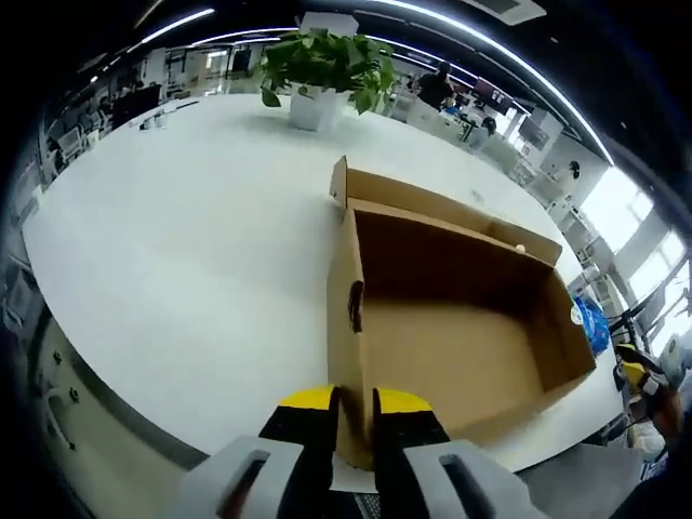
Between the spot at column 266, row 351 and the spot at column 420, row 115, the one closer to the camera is the spot at column 266, row 351.
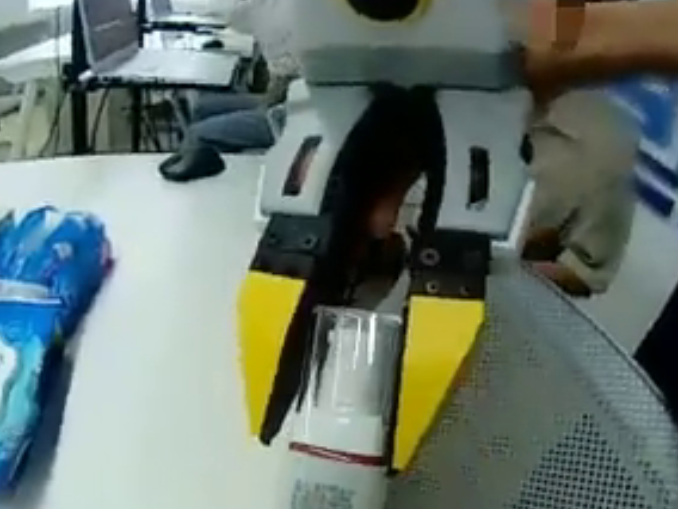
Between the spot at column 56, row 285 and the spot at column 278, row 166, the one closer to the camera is the spot at column 278, row 166.
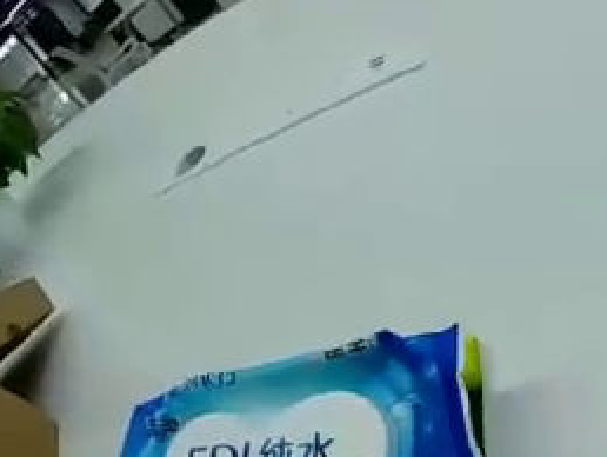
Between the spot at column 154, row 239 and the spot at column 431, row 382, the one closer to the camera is the spot at column 431, row 382.
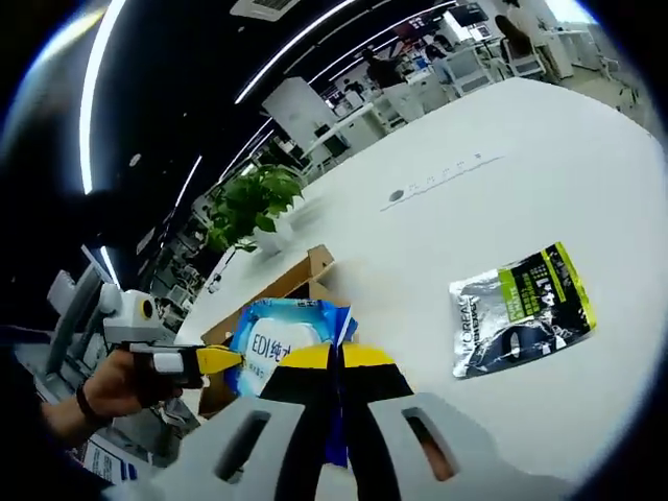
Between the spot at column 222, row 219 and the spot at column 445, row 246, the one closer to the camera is the spot at column 445, row 246.
